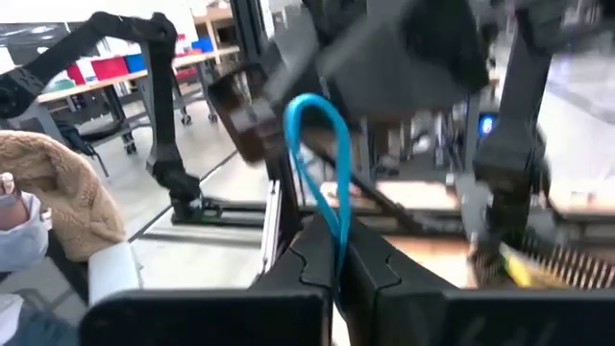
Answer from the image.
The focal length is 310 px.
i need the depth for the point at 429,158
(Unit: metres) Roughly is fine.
~2.41 m
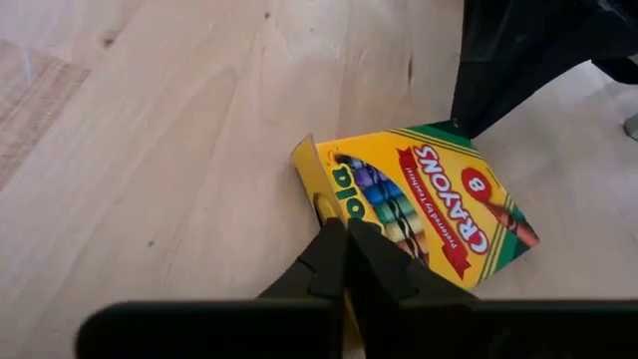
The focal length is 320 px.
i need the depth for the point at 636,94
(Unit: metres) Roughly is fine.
~0.34 m
